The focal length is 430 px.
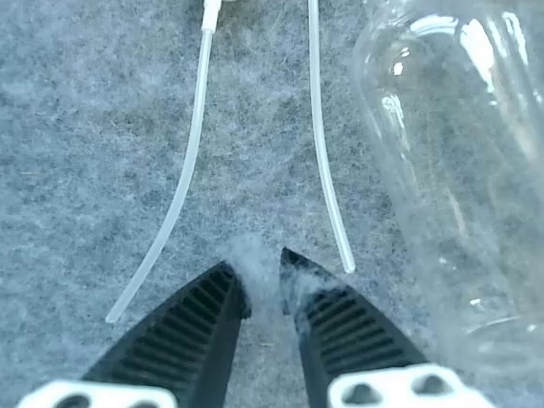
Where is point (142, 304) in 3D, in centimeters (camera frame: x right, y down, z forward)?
(-4.0, 3.1, 13.3)

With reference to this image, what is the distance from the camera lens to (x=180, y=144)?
5.37 inches

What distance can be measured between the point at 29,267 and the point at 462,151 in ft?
0.46

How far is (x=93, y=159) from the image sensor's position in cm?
13.7

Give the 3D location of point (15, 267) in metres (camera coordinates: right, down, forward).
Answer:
(-0.080, 0.020, 0.135)

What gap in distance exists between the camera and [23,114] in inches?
5.44

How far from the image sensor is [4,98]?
139mm

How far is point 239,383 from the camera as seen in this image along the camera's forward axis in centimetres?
13.1

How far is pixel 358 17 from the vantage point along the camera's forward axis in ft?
0.45

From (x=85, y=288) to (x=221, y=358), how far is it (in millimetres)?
57

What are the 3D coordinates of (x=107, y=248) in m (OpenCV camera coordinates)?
(-0.051, 0.014, 0.135)

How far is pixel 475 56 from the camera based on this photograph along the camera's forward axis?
0.443 feet

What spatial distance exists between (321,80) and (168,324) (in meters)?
0.09

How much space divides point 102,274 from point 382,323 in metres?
0.09

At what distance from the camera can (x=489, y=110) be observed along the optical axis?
0.439 feet

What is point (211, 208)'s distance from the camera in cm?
13.5

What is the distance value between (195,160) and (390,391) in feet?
0.29

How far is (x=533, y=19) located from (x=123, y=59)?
132 millimetres
